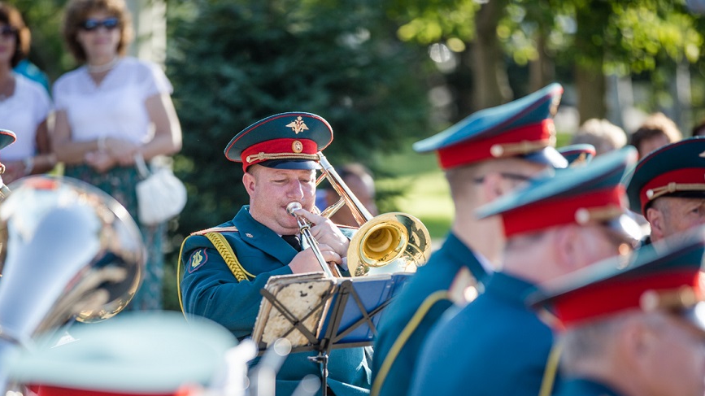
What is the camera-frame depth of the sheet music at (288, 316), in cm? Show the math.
Edge pixels: (258, 347), (334, 278)
True span across the view ≈ 35.6 cm
Apparent span = √((334 - 258)² + (347 - 278)²) = 103 px
Focal length ≈ 2310 px
Depth = focal length × true span / apparent span = 2310 × 35.6 / 103 = 798.4 cm
